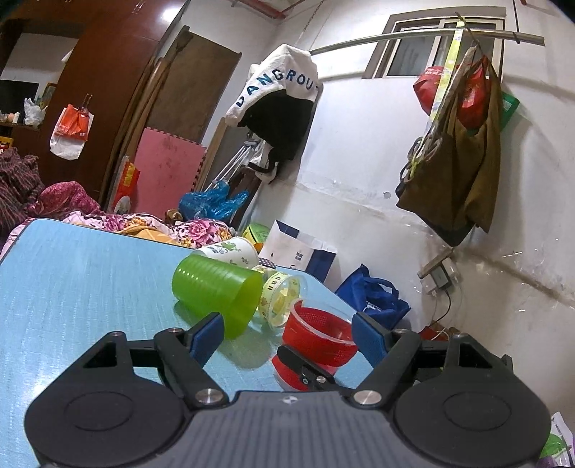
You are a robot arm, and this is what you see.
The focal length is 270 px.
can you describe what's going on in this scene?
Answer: a black gripper is reaching over a blue surface with a few colorful cup-like items on it, including a red one near its fingers. behind that there's a cluttered room with piled fabric and bags, plus a white wall with clothes and bags hanging up. there's also a window high on the right.
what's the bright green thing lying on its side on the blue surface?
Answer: it looks like a green plastic cup or tumbler tipped on its side.
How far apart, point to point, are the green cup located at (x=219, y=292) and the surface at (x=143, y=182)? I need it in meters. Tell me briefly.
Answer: ~2.705 metres
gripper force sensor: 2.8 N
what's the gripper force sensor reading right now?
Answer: the gripper force sensor reads 2.8 N.
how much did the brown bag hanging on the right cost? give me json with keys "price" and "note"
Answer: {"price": null, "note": "can't tell the price from a photo"}
